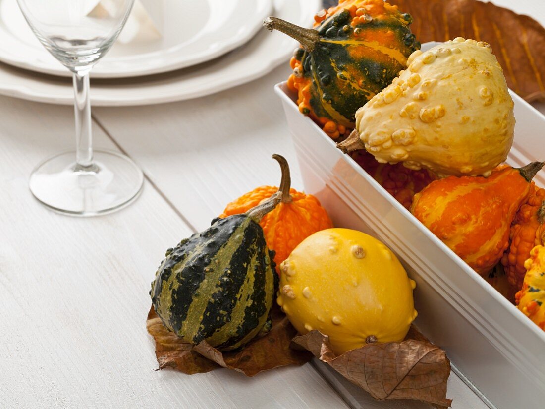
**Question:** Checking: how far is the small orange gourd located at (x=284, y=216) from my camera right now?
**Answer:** ~621 mm

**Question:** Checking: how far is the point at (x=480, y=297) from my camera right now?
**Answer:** ~545 mm

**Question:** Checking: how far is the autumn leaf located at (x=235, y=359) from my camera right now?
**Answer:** ~584 mm

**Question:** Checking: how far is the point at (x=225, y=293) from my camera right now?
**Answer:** ~560 mm

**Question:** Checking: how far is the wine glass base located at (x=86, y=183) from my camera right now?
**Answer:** ~720 mm

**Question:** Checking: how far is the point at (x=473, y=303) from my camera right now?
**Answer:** ~553 mm

